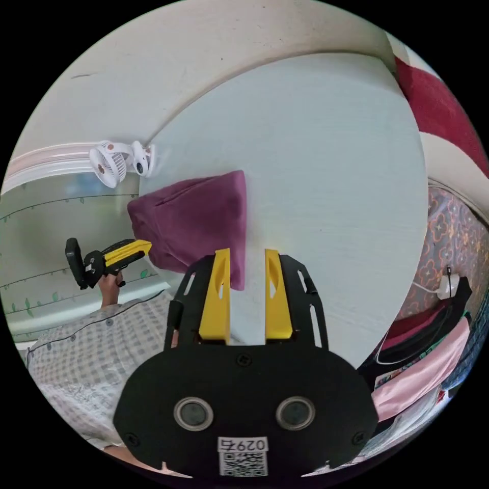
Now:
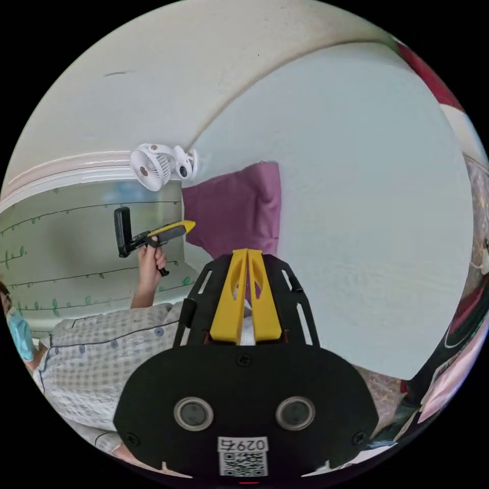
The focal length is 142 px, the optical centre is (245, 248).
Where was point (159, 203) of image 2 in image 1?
[117, 196]
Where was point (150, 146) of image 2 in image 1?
[106, 146]
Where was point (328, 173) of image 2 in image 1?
[253, 212]
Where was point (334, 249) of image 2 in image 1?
[250, 281]
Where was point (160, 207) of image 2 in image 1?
[118, 199]
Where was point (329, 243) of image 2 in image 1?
[247, 275]
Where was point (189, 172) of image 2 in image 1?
[145, 169]
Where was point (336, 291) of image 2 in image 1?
[252, 313]
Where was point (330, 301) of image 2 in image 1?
[248, 319]
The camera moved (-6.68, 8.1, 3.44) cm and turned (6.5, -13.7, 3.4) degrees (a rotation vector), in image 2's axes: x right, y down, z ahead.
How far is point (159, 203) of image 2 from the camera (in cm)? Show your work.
In image 1: (117, 196)
Lens distortion: too large to triangulate
Depth by eye ≈ 70.2 cm
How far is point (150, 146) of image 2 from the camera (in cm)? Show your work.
In image 1: (106, 146)
Lens distortion: too large to triangulate
Depth by eye ≈ 35.0 cm
